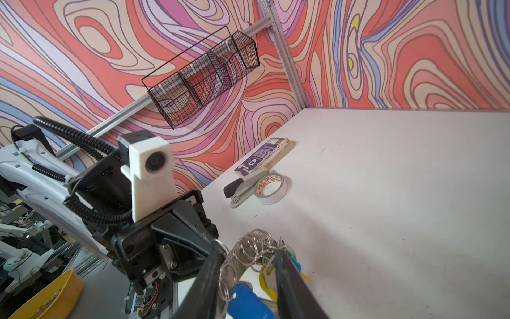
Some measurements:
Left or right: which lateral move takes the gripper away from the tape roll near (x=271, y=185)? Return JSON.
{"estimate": "left"}
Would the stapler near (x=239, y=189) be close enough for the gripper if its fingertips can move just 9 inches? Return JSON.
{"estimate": false}
